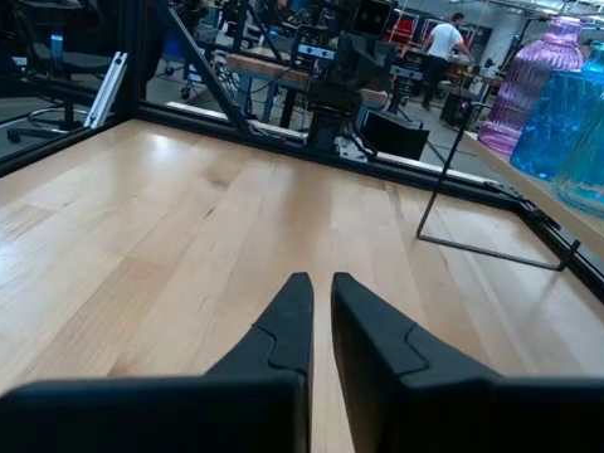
camera-to-pixel column 3, row 63 distance (inches) ... 29.9
3D dist pixel column 475, row 336 to pixel column 44, row 341 (inches) ... 14.0
pixel column 462, row 246 → pixel column 19, row 337 length (inches) ... 20.1
measured depth of pixel column 475, row 336 (inches) ... 15.2
farther one between pixel column 462, row 246 and pixel column 44, row 341 ... pixel column 462, row 246
